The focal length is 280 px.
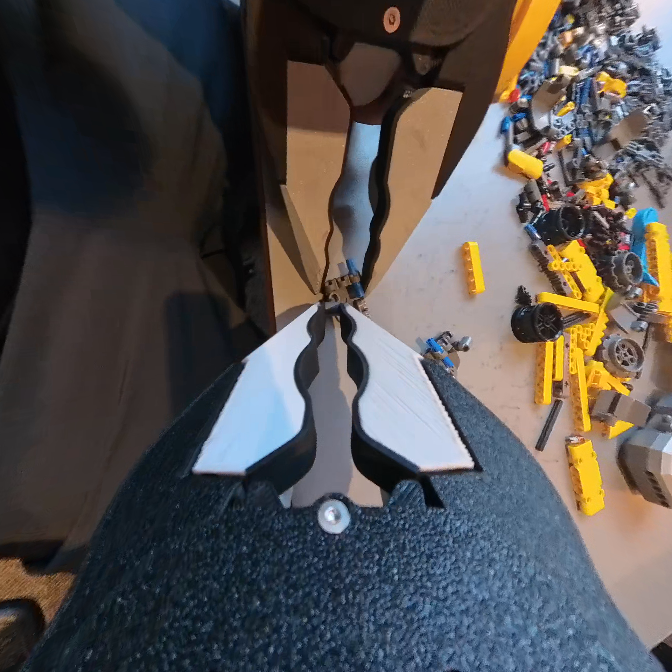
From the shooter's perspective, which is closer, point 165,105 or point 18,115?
point 18,115

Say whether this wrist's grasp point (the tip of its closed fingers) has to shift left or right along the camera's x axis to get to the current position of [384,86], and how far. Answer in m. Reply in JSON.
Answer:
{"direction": "right", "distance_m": 0.022}

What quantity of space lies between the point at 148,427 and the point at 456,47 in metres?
0.275

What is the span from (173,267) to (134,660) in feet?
0.800

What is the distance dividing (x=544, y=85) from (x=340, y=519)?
347 mm

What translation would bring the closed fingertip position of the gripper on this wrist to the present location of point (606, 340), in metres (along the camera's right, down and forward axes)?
(0.243, 0.018, 0.100)

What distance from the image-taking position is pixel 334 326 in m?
0.179

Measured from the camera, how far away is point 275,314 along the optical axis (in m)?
0.167

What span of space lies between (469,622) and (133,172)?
303 mm

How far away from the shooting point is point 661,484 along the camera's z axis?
0.234 meters

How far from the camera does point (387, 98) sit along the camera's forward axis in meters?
0.136

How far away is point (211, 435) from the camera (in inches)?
2.78

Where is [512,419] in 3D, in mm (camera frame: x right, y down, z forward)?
(139, 66, 221)

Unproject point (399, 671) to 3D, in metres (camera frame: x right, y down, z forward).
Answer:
(0.008, 0.043, 0.036)

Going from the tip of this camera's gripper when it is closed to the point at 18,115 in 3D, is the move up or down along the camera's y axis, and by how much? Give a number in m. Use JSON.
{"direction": "up", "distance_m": 0.135}

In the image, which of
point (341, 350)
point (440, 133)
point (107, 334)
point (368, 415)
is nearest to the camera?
point (368, 415)

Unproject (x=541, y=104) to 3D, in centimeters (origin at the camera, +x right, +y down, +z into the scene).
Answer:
(17.7, -20.0, 24.3)

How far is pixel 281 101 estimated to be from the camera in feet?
0.350

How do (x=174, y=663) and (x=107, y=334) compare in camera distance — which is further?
(x=107, y=334)

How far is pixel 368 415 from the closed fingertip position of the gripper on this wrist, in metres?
0.085

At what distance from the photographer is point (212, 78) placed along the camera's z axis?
9.80 inches

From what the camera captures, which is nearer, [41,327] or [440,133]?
[440,133]

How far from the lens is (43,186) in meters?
0.192

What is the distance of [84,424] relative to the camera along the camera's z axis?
195mm

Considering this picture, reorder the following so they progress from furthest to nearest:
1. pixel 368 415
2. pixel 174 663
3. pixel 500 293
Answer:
pixel 500 293, pixel 368 415, pixel 174 663

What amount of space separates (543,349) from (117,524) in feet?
0.906

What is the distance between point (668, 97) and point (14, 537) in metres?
0.727
